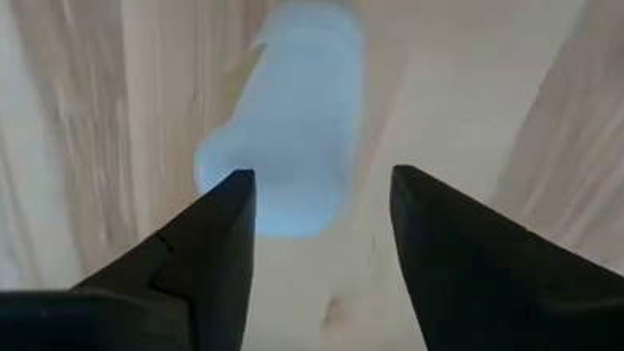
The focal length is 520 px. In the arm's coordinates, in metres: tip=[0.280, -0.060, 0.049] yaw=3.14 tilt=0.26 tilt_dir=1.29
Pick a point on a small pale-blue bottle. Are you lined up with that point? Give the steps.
Small pale-blue bottle: at (289, 120)
Spot straight below the gripper: (320, 191)
Gap right in the picture ≈ -0.007 m
Gap up in the picture ≈ 0.008 m
Picture right, in the arm's axes = (cos(yaw), sin(yaw)) = (cos(3.14), sin(3.14)) = (-1.000, 0.002)
Picture up, in the arm's axes = (-sin(yaw), cos(yaw)) = (-0.002, -1.000)
Move = gap right × picture right + gap up × picture up = -0.007 × (-1.000, 0.002) + 0.008 × (-0.002, -1.000) = (0.007, -0.008) m
Target = tip + move = (0.280, -0.060) + (0.007, -0.008) = (0.287, -0.068) m
Length of the move = √(0.007² + (-0.008)²) = 0.011 m
Lined up (within 0.02 m)? 0.011 < 0.02, so yes
